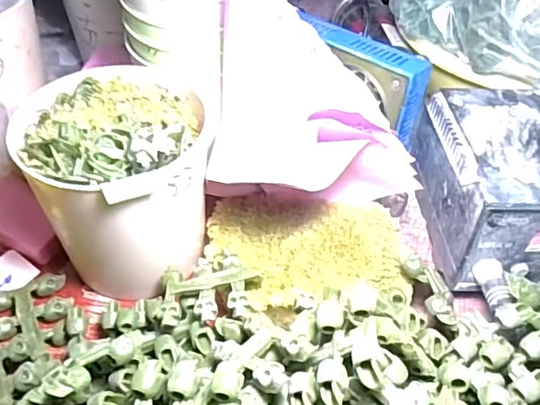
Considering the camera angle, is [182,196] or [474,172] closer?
[182,196]

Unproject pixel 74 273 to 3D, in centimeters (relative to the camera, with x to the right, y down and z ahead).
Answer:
(-14.0, 5.1, 38.1)

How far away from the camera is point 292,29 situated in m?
0.351

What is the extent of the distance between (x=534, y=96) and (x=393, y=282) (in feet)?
0.622

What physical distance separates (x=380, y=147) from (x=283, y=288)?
10.9 centimetres

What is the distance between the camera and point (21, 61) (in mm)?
437

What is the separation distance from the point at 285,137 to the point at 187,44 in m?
0.084

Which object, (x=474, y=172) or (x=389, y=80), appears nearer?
(x=474, y=172)

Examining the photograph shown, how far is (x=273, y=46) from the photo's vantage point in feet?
1.132

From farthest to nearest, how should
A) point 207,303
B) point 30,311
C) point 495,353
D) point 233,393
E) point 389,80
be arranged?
point 389,80
point 30,311
point 207,303
point 495,353
point 233,393

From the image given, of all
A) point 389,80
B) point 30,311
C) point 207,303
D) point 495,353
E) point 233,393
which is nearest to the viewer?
point 233,393

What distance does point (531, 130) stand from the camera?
14.91 inches

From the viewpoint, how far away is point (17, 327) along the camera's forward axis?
0.344 metres

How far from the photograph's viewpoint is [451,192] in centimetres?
37.0

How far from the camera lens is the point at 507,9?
40.9 centimetres

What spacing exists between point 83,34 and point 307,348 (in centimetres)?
37.8

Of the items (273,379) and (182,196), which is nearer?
(273,379)

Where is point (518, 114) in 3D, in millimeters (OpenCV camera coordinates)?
(181, -64, 394)

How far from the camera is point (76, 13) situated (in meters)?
0.482

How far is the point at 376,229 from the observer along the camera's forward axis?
1.228 feet

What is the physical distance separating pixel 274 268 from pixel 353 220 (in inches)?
2.71

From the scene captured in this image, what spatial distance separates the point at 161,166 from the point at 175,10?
104 mm

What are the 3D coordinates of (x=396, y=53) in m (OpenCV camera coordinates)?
(0.099, -0.117, 0.426)
